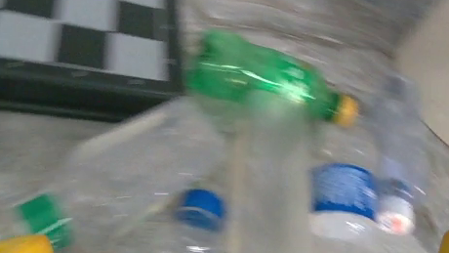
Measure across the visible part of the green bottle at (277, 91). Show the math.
Actual span ~ 16.5 cm
Endpoints: (194, 58), (353, 122)
Span in pixels = sqrt((353 - 194)**2 + (122 - 58)**2) = 171 px
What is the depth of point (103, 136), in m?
0.238
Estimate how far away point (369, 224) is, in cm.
28.1
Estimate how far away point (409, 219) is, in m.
0.325
